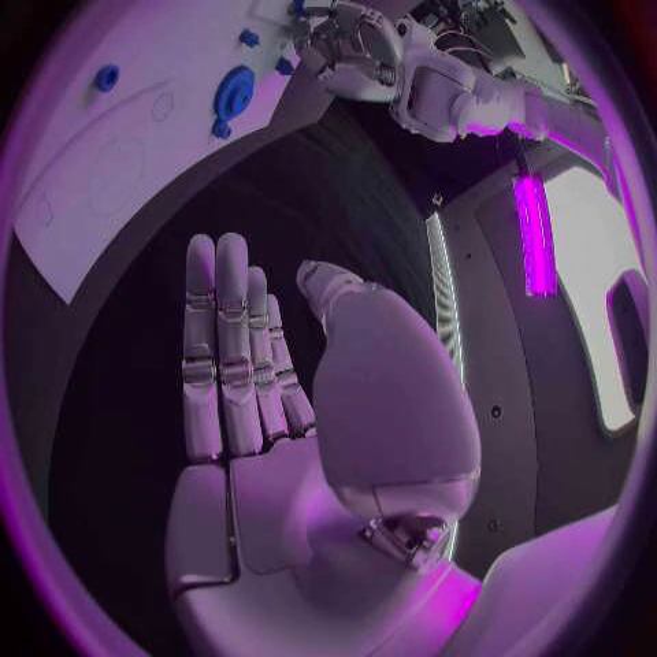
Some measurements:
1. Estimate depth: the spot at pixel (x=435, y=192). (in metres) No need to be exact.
It's about 2.12 metres away.
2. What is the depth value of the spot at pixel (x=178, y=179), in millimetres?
175 millimetres from the camera.
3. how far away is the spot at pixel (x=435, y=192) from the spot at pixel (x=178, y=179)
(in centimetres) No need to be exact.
The distance is about 304 centimetres.
